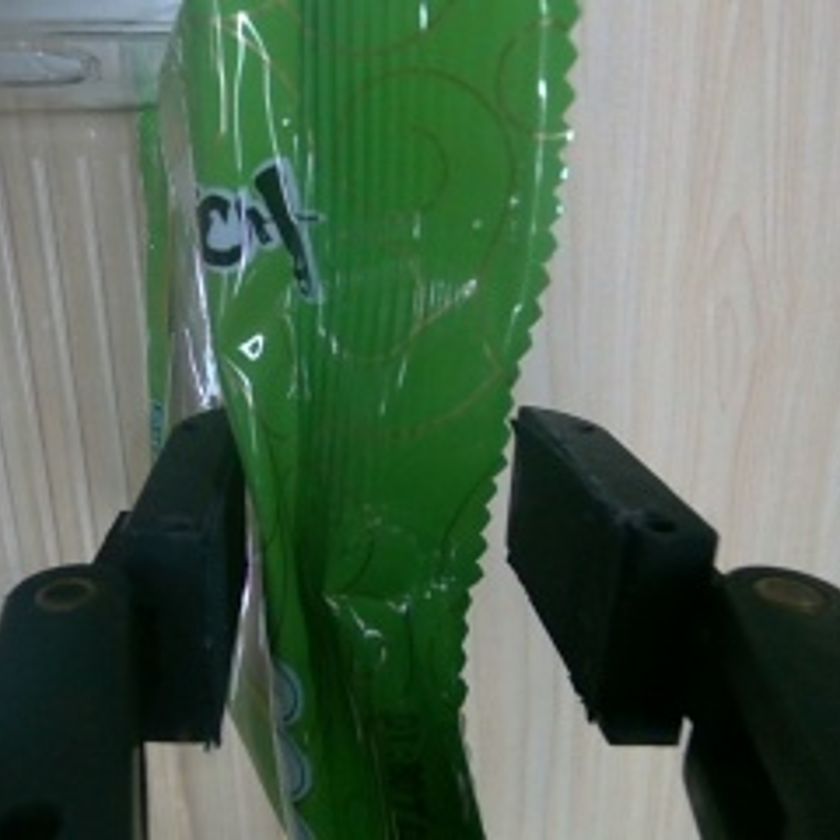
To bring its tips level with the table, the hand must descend 10 centimeters.
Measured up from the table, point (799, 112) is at 0 centimeters.
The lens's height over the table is 21 centimeters.
